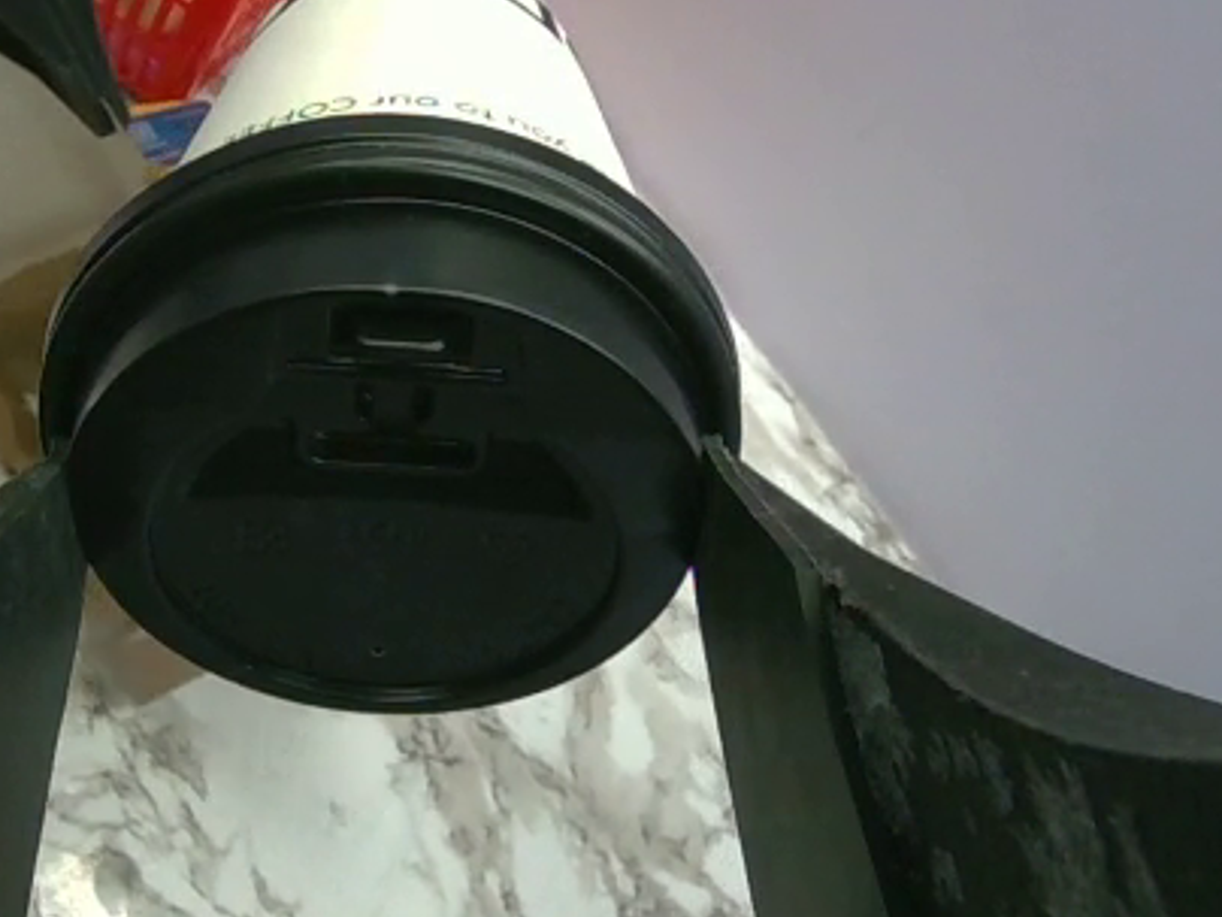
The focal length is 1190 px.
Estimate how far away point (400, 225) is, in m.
0.126
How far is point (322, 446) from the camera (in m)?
0.137
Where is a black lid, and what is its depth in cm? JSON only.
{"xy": [388, 376], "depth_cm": 12.6}
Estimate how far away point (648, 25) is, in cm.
82.6
